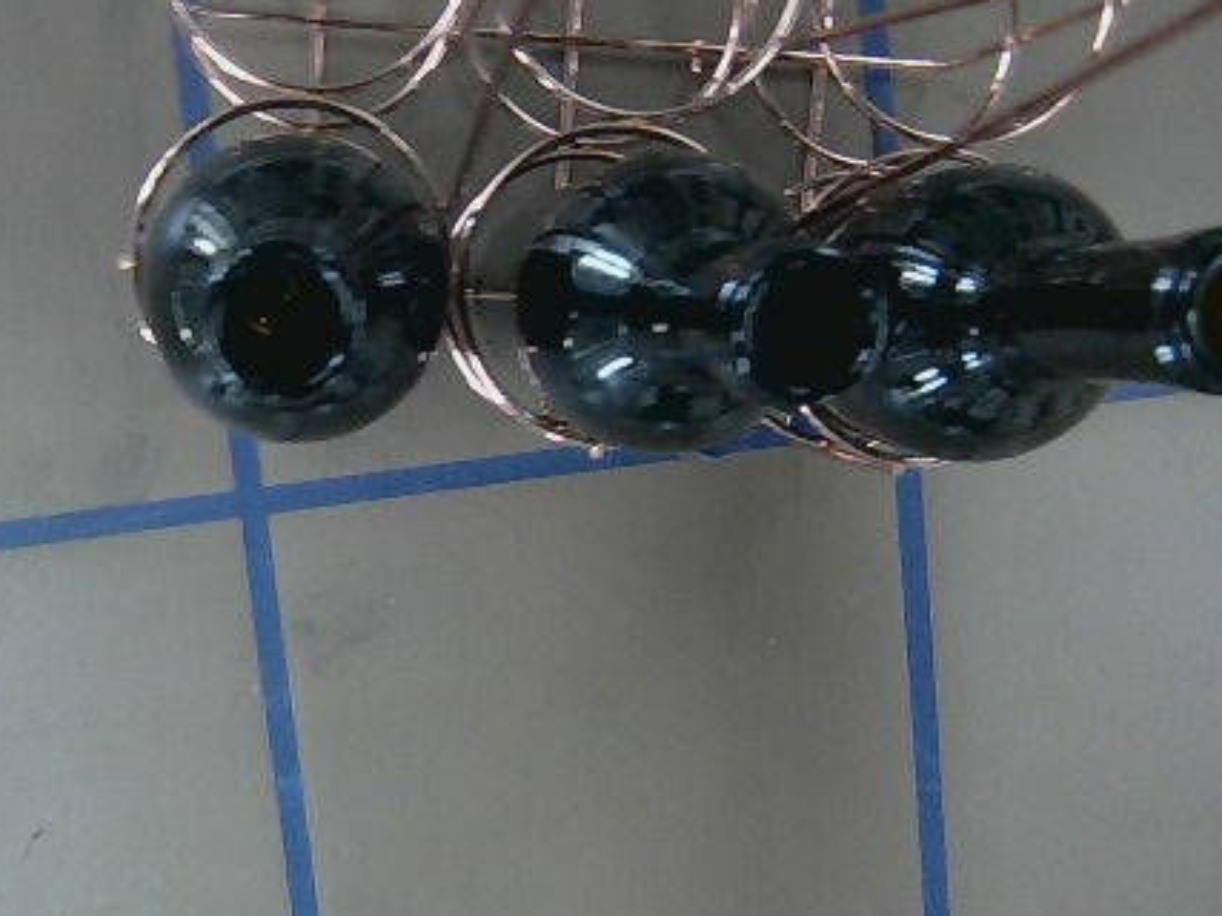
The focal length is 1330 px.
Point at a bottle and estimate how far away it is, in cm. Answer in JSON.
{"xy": [293, 264], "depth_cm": 22.3}
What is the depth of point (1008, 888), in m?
0.508
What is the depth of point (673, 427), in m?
0.310
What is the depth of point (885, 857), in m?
0.504
